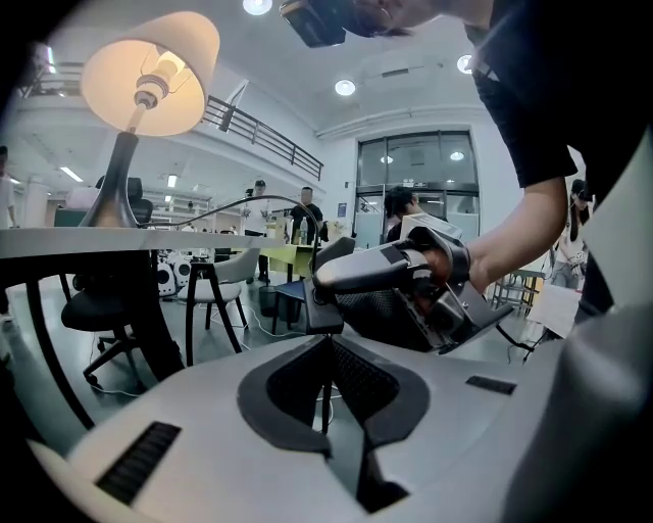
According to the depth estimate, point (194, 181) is 3.1 m from the camera.
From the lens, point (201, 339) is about 0.9 m away.
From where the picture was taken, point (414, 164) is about 3.6 m away.
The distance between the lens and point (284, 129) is 3.5 m.
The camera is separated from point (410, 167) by 3.7 m.
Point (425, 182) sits 3.5 m from the camera.
